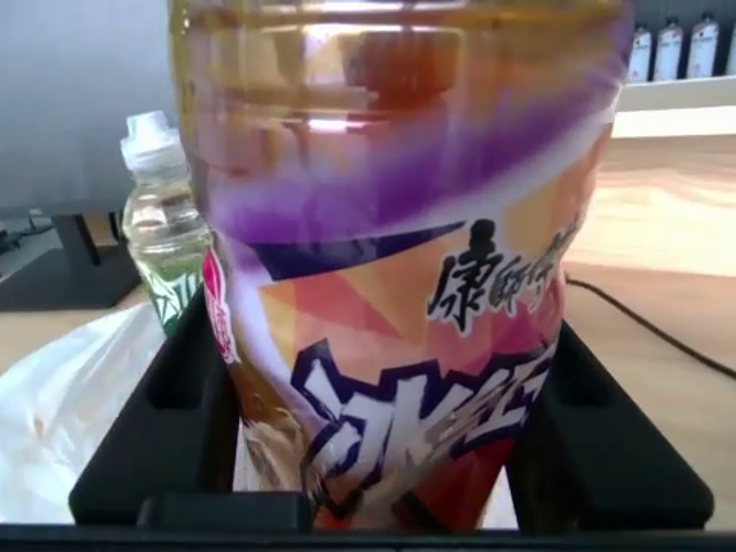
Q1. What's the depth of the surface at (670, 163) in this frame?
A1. 45.9cm

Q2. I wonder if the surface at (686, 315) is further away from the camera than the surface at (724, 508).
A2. yes

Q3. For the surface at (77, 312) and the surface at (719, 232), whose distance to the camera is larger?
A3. the surface at (77, 312)

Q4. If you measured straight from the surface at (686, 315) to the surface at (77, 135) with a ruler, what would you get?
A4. 64.3cm

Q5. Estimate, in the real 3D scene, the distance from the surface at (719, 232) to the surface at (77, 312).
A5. 67.1cm

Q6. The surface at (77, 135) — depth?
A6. 55.6cm

